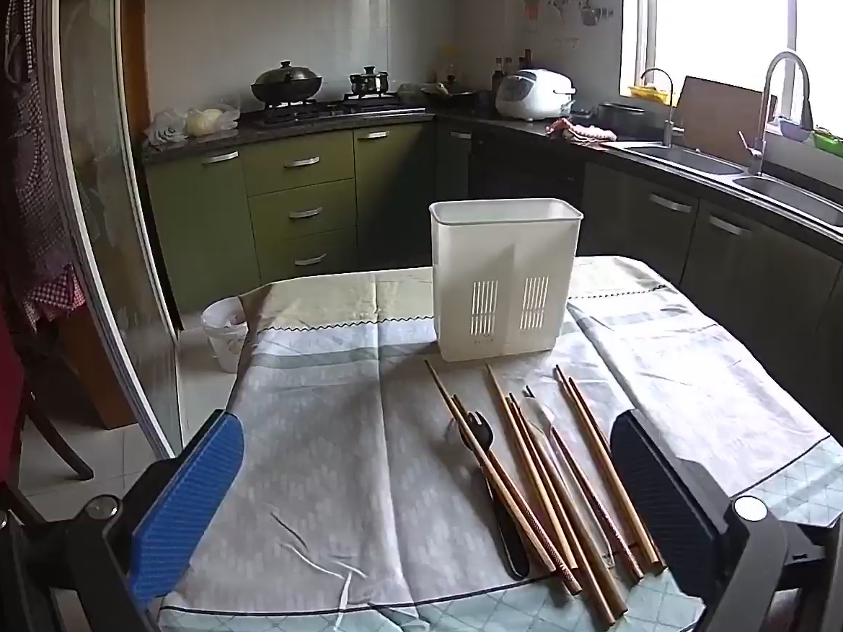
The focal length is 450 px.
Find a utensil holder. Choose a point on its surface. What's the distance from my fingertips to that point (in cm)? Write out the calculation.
Where the fingertips would meet: pixel (424, 408), depth ≈ 13.1 cm
Utensil holder: pixel (505, 282), depth ≈ 42.5 cm
Forward = object depth - fingertip depth = 42.5 - 13.1 = 29.4 cm
Right of the fingertips ≈ 7.8 cm
Down from the fingertips ≈ -4.5 cm
Total distance = √(forward² + right² + down²) = √(29.4² + 7.8² + (-4.5)²) = 30.7 cm
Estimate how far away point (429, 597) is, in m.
0.24
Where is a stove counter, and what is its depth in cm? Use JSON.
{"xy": [329, 116], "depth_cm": 176.5}
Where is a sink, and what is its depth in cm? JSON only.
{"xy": [783, 192], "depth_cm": 99.4}
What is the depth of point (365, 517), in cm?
30.0
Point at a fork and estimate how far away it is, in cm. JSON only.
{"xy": [479, 434], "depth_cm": 36.0}
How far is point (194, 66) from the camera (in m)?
1.73
